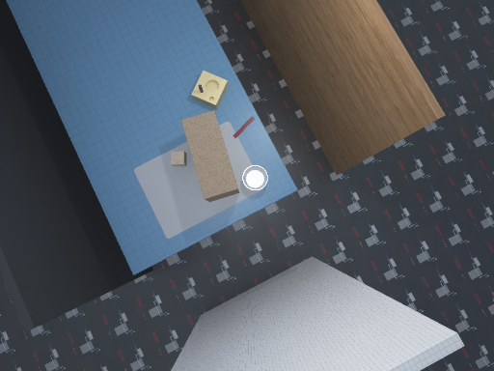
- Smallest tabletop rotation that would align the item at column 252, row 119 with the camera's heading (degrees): 48
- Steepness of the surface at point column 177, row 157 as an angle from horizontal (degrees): 0
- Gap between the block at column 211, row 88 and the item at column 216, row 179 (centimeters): 4.7
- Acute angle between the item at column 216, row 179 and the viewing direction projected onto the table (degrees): 13
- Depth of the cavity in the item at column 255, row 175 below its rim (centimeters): 2.5
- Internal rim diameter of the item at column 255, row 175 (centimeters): 7.6
